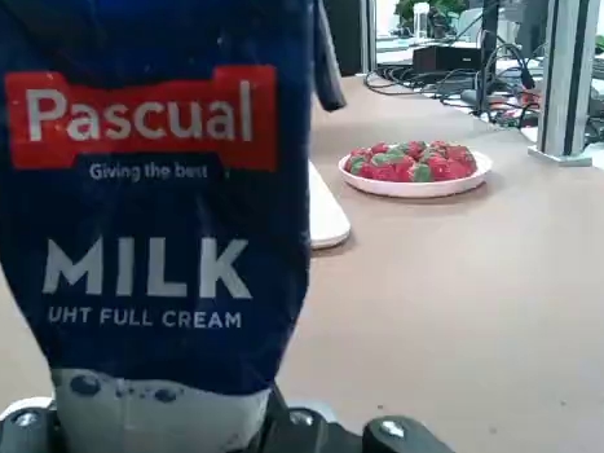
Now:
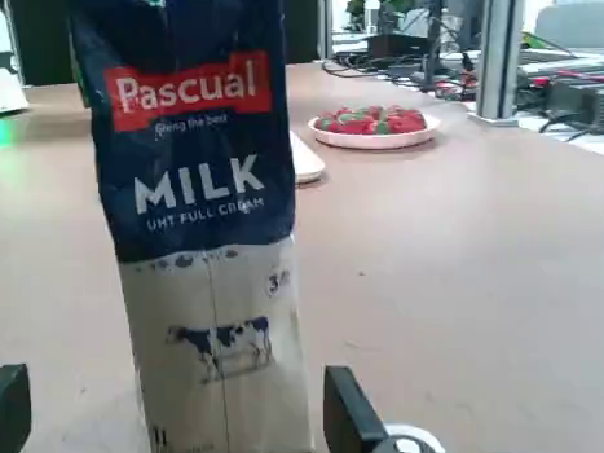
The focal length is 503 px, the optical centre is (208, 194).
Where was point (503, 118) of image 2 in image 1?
[572, 155]
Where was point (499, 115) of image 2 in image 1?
[567, 152]
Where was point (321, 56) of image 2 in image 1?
[363, 68]
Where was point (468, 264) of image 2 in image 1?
[527, 395]
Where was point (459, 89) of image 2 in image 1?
[518, 112]
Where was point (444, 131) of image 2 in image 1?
[498, 172]
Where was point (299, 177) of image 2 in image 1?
[317, 245]
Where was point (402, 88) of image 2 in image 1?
[452, 109]
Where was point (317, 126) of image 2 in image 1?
[347, 168]
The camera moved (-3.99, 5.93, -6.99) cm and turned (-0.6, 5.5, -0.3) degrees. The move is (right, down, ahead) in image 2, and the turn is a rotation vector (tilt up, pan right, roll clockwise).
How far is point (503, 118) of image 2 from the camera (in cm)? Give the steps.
In image 1: (572, 155)
Lens distortion: small
With the camera's turn undone = (572, 155) rotated by (0.6, -5.5, 0.3) degrees = (503, 154)
Disparity in y = 154 - 118 = 36 px
Pixels from centre = 154 - 194 = -40 px
Depth = (focal length * move down - pixels from centre * move ahead) / disparity = (503 * 5.93 - (-40) * (-6.99)) / 36 = (2982.79 - 279.6) / 36 = 2703.19 / 36 = 75.1 cm
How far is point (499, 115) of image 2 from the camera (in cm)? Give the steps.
In image 1: (567, 152)
Lens distortion: small
With the camera's turn undone = (567, 152) rotated by (0.6, -5.5, 0.3) degrees = (499, 151)
Disparity in y = 151 - 115 = 36 px
Pixels from centre = 151 - 194 = -43 px
Depth = (focal length * move down - pixels from centre * move ahead) / disparity = (503 * 5.93 - (-43) * (-6.99)) / 36 = (2982.79 - 300.57) / 36 = 2682.22 / 36 = 74.5 cm
